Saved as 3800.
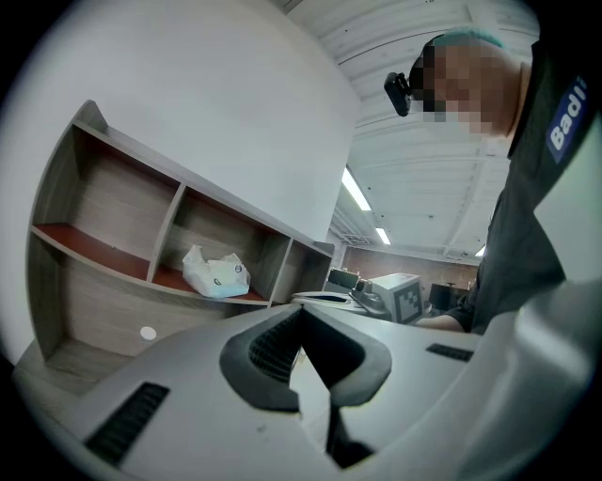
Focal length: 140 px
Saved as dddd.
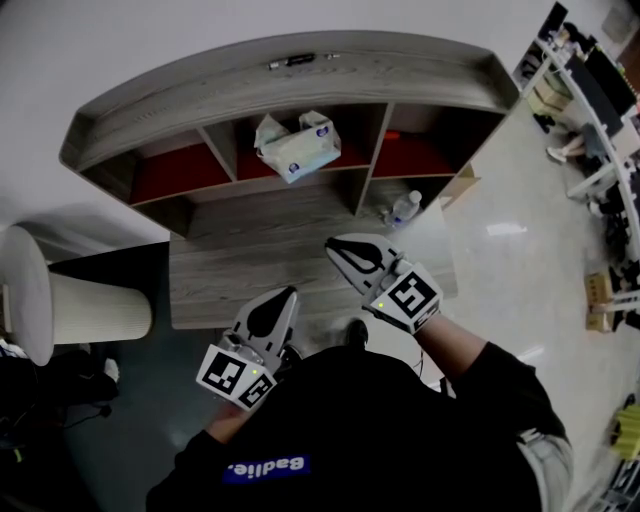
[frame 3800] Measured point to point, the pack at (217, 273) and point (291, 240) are 22.4 centimeters apart.
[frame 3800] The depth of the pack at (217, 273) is 29.1 centimeters.
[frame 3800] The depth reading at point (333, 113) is 76.5 centimeters.
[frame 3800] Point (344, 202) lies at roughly 339.1 centimeters from the camera.
